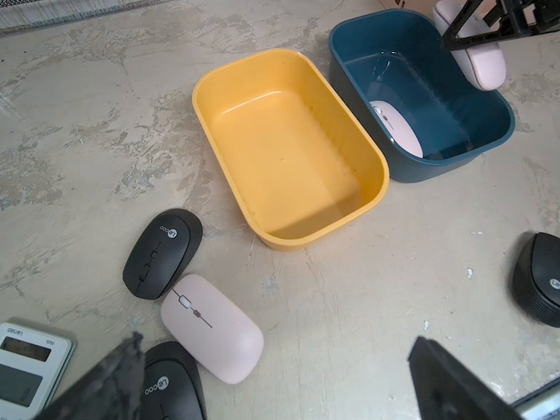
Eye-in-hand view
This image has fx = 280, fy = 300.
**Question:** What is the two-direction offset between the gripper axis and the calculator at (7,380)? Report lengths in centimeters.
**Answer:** Left: 25.1 centimeters, down: 16.9 centimeters

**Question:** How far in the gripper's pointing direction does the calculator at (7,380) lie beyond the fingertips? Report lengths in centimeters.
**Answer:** About 9.3 centimeters

